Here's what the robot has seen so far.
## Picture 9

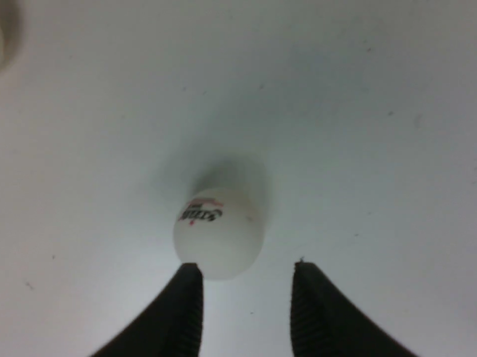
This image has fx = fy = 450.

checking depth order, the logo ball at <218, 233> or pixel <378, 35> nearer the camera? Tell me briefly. The closer one is the logo ball at <218, 233>.
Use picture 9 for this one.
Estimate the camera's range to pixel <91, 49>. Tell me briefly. Pixel <91, 49> sits about 208 mm away.
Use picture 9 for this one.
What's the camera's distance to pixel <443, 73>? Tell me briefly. About 209 mm.
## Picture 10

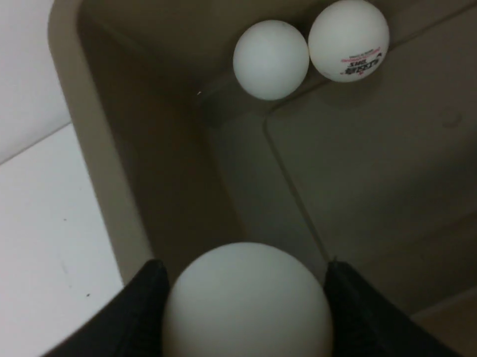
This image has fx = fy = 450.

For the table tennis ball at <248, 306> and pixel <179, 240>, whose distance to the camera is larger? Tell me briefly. Pixel <179, 240> lies farther out.
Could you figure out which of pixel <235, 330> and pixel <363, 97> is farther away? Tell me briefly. Pixel <363, 97>, it's more distant.
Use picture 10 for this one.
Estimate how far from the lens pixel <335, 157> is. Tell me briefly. Maybe 246 mm.
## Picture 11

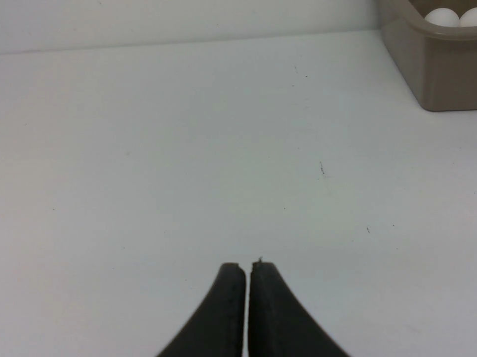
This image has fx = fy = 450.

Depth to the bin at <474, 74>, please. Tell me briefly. Approximately 374 mm.
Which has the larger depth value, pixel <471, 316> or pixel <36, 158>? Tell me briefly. Probably pixel <36, 158>.
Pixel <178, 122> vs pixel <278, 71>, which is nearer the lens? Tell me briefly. Looks like pixel <178, 122>.
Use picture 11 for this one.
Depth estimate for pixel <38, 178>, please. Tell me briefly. The camera is 365 mm from pixel <38, 178>.
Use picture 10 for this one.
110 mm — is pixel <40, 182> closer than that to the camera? no
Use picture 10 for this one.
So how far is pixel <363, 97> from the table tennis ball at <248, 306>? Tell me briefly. 188 mm
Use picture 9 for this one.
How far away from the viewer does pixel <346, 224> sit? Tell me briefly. Estimated at 215 mm.
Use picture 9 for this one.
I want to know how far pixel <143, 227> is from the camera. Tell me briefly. Its depth is about 216 mm.
